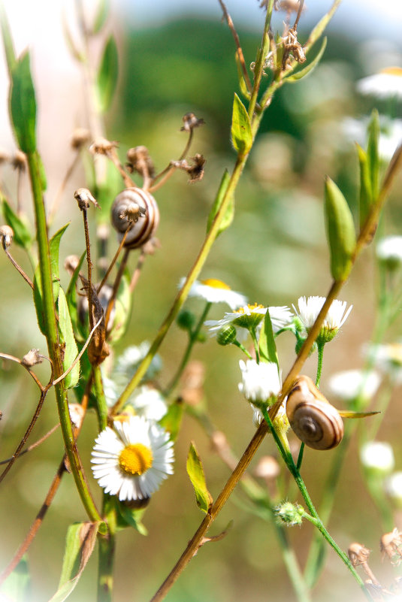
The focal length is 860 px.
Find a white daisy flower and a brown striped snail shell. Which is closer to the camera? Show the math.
White daisy flower: pixel (132, 458), depth: about 20.5 cm
Brown striped snail shell: pixel (313, 415), depth: about 15.8 cm
Compare the depths: 15.8 < 20.5
Answer: brown striped snail shell
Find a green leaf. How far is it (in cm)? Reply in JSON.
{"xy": [339, 231], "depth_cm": 14.9}
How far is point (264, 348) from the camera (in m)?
0.178
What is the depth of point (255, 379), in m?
0.169
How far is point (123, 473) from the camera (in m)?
0.207
